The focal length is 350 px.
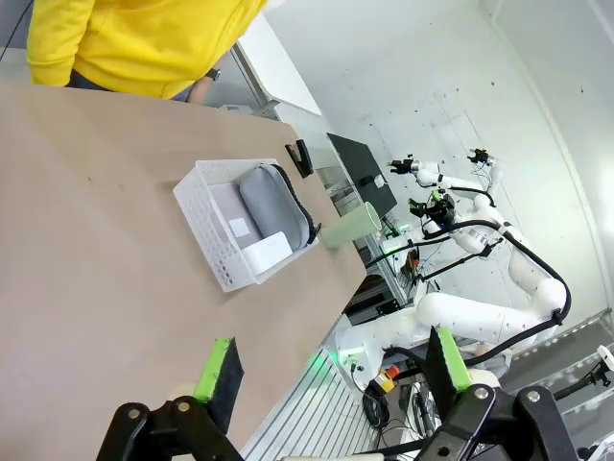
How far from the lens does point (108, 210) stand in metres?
0.420

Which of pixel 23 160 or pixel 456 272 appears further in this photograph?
pixel 456 272

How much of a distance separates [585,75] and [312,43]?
80.51 inches

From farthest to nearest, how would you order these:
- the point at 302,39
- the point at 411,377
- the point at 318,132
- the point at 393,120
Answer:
the point at 393,120 > the point at 302,39 > the point at 318,132 > the point at 411,377

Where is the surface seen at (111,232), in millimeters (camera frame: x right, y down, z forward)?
(-258, -4, 412)

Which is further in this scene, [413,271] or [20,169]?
[413,271]

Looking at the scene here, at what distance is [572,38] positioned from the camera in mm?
1580

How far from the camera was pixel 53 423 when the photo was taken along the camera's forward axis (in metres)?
0.241

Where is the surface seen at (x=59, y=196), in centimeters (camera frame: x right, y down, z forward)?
(-31.0, -4.9, 35.7)

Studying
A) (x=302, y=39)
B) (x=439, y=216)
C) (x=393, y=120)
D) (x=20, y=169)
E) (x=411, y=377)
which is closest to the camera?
(x=20, y=169)

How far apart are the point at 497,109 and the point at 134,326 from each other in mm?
2944

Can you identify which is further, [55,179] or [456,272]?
[456,272]

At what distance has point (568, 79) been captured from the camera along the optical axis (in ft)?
6.120

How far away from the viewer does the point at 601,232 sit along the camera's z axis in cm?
228.2

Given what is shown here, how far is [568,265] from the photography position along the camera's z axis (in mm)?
2445

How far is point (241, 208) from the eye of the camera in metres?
0.705

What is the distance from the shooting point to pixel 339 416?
903 millimetres

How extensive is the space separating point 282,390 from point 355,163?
6.084 ft

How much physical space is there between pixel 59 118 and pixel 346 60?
2726 millimetres

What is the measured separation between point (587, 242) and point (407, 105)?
6.593 ft

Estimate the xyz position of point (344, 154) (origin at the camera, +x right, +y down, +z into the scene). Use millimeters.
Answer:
(238, -510, 2132)

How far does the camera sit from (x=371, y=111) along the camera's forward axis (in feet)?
9.380

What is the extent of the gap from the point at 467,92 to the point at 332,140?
1410mm
